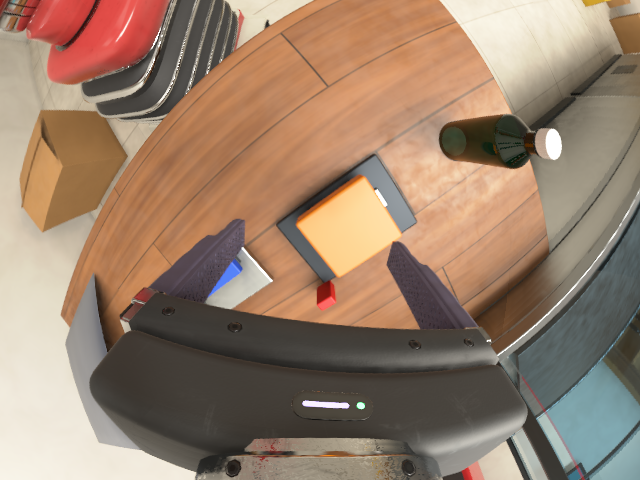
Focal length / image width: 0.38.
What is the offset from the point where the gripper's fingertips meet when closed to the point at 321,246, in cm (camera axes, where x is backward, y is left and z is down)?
(-14.5, -0.4, 0.7)

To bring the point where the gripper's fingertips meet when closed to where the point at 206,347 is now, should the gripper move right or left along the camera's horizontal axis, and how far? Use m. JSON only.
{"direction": "left", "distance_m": 0.030}

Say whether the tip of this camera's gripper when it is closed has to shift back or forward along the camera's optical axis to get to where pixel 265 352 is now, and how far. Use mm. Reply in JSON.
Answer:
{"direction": "back", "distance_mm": 147}

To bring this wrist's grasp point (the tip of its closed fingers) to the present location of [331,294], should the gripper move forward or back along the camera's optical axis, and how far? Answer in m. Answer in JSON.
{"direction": "forward", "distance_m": 0.176}

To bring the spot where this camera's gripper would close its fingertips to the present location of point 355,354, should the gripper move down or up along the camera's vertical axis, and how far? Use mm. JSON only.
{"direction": "down", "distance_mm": 31}

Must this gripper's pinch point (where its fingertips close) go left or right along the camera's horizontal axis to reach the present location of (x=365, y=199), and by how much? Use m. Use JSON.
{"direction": "right", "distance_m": 0.065}

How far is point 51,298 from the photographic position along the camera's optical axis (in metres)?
0.661

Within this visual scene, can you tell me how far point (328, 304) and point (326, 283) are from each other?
4.8cm

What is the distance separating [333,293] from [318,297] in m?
0.026

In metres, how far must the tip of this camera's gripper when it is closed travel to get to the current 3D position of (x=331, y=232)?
0.139

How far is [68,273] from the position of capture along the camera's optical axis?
0.826 metres

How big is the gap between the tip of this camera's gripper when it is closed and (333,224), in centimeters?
13.7

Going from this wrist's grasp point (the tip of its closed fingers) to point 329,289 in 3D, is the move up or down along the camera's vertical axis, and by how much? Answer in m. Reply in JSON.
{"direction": "down", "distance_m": 0.080}

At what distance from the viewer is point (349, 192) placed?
0.325m

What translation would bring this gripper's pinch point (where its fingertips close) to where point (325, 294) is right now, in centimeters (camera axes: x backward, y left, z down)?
(-18.3, -1.1, 8.7)

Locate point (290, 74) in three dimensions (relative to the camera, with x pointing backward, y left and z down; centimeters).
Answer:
(-32.0, 4.7, -26.2)

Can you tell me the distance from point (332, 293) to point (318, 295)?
0.089 ft

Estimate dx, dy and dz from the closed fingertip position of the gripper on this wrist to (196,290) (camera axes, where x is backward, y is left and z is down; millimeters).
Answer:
(95, 63, 24)

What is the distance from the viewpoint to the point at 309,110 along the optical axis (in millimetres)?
342

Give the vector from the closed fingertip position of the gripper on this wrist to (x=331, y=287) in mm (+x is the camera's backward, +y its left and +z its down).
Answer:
(-198, -21, 78)
